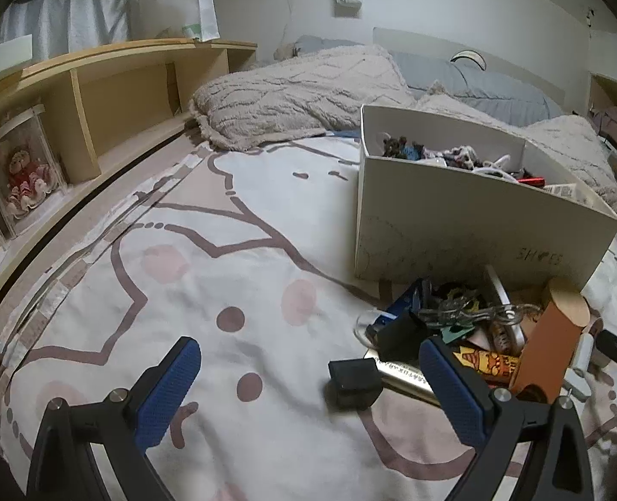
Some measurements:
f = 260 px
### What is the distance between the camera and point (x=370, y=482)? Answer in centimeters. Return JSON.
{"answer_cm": 9.6}

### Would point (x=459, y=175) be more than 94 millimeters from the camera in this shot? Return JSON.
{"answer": true}

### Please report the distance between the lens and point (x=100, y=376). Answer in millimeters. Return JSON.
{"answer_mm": 126}

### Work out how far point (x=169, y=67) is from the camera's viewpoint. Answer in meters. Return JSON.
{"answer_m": 0.774}

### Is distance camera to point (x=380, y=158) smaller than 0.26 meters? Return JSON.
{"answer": true}

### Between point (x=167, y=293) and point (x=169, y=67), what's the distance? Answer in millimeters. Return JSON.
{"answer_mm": 1082}

